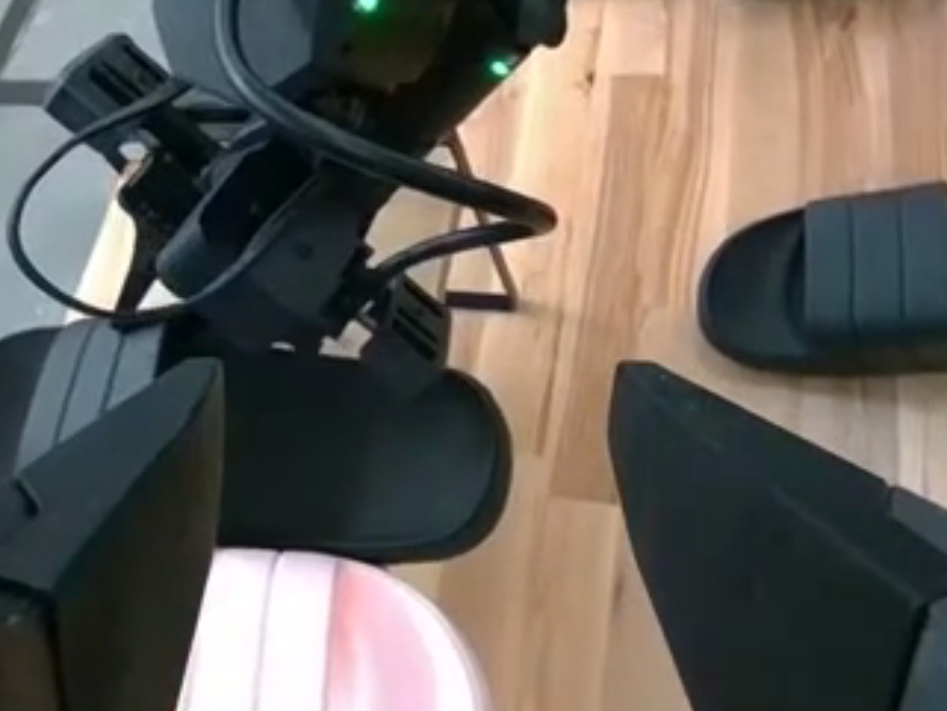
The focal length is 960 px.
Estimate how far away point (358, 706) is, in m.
0.319
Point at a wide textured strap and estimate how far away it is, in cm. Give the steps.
Location: (877, 237)
Edges: (877, 193), (877, 343)
Apparent size = 343 - 193 = 150 px
True size ≈ 8.0 cm
Depth = focal length × true size / apparent size = 960 × 8.0 / 150 = 51.2 cm
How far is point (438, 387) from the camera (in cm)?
39.0
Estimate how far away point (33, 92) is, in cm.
220.1
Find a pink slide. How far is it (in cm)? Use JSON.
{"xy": [331, 680], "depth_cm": 32.4}
